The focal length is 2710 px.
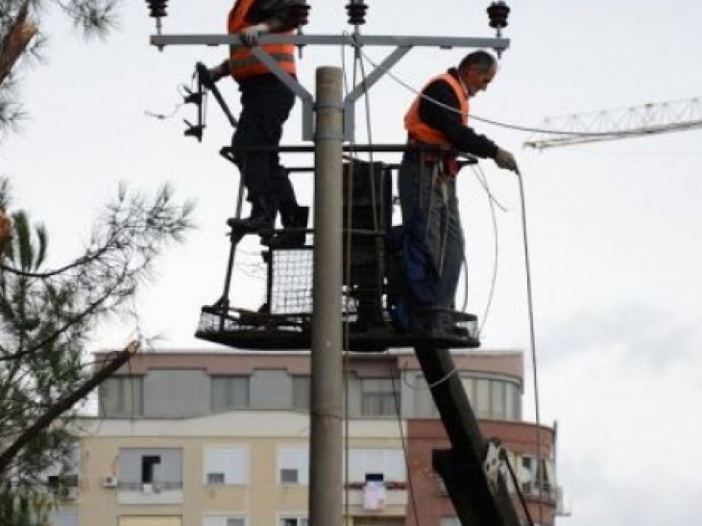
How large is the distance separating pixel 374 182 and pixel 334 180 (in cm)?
253

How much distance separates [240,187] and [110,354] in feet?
15.8

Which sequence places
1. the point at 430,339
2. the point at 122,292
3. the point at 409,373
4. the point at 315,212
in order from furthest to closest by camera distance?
the point at 409,373, the point at 122,292, the point at 430,339, the point at 315,212

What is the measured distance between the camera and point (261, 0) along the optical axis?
15.6 metres

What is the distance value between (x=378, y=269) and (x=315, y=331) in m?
2.69

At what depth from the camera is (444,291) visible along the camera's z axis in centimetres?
1584

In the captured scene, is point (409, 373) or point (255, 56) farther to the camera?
point (409, 373)

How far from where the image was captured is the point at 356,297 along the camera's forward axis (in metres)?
15.8

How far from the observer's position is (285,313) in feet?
51.5

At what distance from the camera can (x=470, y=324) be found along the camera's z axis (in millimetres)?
15964

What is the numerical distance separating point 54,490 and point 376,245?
6.34 metres

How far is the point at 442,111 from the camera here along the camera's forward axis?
1583 centimetres

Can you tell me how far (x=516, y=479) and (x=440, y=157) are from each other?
294 centimetres

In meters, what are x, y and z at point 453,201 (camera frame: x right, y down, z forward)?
(0.60, -0.36, 15.95)

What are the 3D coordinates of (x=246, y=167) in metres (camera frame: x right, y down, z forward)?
(-0.61, -0.56, 15.87)

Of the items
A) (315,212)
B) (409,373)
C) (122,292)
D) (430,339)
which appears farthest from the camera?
(409,373)

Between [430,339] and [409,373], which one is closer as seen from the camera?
[430,339]

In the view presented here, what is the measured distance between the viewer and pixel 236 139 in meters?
16.1

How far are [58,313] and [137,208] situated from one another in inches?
48.6

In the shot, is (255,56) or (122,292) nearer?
(255,56)

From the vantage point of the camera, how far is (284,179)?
16.0 metres

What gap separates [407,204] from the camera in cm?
1574

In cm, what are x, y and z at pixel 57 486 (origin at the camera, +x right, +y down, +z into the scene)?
(-231, 175, 2132)
